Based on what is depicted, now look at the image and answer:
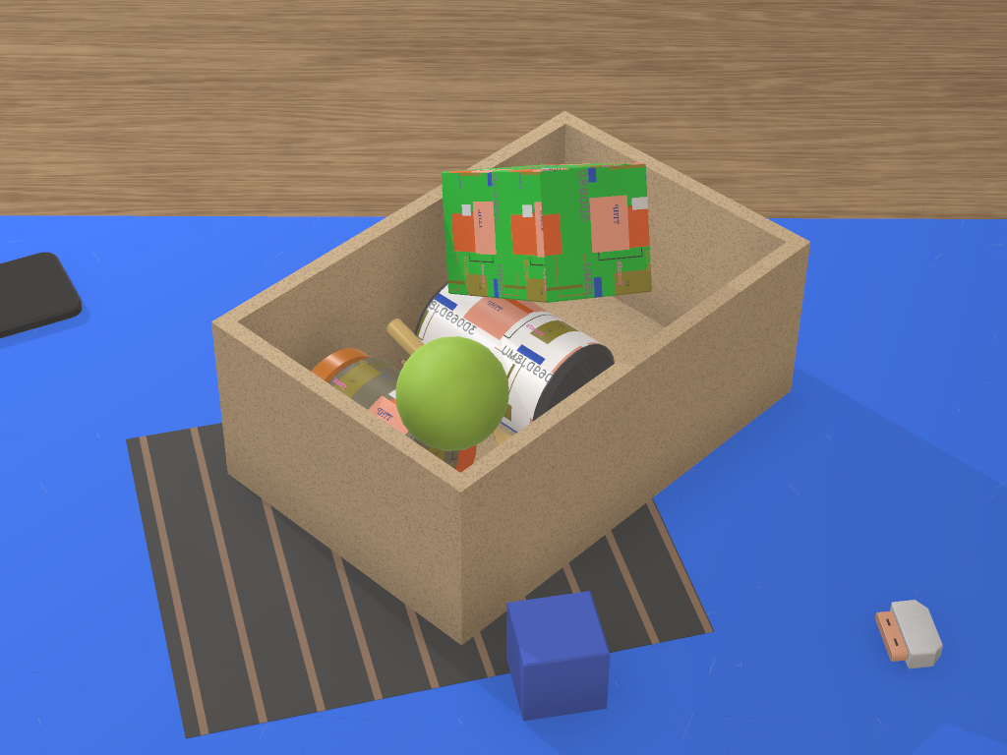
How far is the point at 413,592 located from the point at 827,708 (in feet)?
0.783

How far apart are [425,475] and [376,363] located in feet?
0.480

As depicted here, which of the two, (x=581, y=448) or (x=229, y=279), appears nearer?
(x=581, y=448)

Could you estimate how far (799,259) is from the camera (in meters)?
1.259

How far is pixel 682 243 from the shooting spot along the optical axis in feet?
4.353

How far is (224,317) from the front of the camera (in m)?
1.201

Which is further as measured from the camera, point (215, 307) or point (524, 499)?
point (215, 307)

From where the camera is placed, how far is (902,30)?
9.214 ft

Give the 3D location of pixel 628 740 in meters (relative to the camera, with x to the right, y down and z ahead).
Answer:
(0.067, 0.195, 1.124)

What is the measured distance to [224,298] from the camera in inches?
55.29

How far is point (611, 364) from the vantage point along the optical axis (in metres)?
1.275

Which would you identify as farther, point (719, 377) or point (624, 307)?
point (624, 307)

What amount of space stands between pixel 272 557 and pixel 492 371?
18.2 centimetres

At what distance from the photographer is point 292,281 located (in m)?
1.226

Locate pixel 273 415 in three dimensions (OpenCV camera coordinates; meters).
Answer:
(-0.131, 0.022, 1.199)

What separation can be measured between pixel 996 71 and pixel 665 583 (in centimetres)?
170.3

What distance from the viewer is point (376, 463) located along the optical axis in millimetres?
1143
